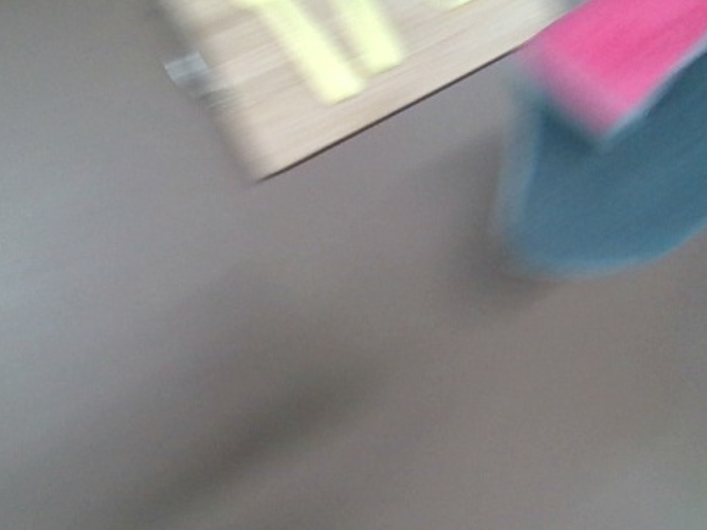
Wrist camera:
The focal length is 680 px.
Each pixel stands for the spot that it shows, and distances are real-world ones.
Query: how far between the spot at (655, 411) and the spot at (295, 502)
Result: I get 0.394 meters.
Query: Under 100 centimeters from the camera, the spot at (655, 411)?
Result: yes
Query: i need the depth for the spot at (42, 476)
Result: Around 0.479 meters.
